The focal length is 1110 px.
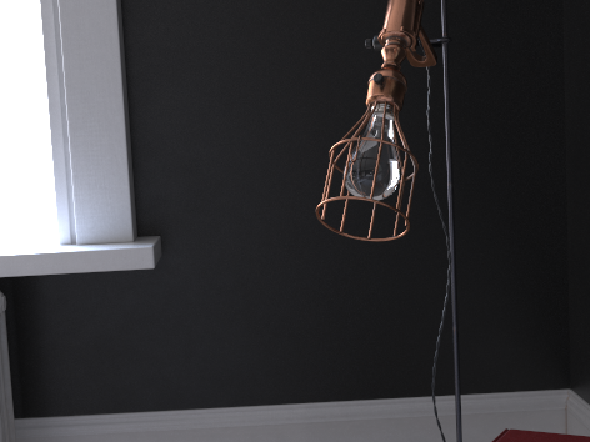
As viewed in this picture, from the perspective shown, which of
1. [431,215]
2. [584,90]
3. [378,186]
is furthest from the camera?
[431,215]

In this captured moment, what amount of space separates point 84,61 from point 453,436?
170 centimetres

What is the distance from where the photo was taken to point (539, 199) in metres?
3.64

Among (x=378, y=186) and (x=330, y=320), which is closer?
(x=378, y=186)

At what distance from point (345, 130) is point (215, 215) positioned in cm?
50

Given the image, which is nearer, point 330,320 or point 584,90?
point 584,90

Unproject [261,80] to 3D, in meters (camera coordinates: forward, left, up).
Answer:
(3.56, 0.11, 0.45)

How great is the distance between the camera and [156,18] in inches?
139

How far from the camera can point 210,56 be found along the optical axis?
355 centimetres

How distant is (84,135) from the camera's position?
341 cm

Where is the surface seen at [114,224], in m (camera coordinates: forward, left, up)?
(3.44, 0.57, -0.01)

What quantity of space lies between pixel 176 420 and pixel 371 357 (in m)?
0.68

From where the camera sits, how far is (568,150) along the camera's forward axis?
142 inches

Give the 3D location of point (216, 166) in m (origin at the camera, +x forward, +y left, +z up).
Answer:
(3.58, 0.25, 0.18)

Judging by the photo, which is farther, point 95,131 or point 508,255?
point 508,255

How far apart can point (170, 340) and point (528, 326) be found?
117 cm

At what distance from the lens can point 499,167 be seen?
3.62m

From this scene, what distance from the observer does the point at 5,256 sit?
3.28 meters

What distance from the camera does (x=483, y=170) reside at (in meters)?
3.62

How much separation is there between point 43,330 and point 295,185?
957mm

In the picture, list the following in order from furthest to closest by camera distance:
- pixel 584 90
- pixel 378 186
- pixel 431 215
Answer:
pixel 431 215
pixel 584 90
pixel 378 186

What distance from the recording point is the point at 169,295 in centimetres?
361

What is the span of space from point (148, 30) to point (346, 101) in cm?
67
